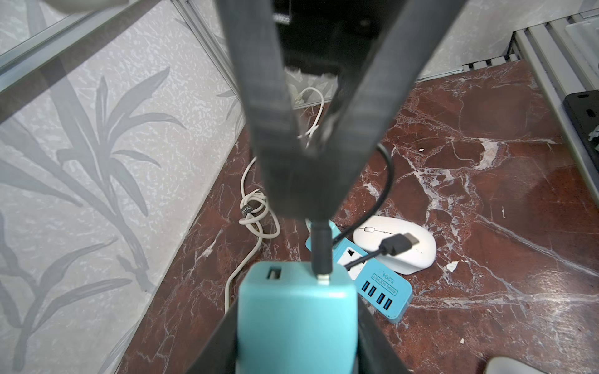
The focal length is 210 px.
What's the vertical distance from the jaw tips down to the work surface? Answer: Around 24.2 centimetres.
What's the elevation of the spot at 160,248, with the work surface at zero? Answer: Around 1.9 centimetres.
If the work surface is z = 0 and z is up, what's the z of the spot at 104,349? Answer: Around 1.6 centimetres.
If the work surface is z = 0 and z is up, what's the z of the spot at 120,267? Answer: Around 7.5 centimetres.
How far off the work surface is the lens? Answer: Around 33.9 centimetres.
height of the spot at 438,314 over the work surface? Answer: Around 0.0 centimetres.
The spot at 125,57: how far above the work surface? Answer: Around 31.0 centimetres.
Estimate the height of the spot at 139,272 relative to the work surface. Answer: Around 3.5 centimetres.
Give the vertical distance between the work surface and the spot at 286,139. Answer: Around 31.4 centimetres.
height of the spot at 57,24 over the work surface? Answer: Around 39.5 centimetres.
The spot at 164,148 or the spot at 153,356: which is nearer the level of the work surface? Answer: The spot at 153,356.
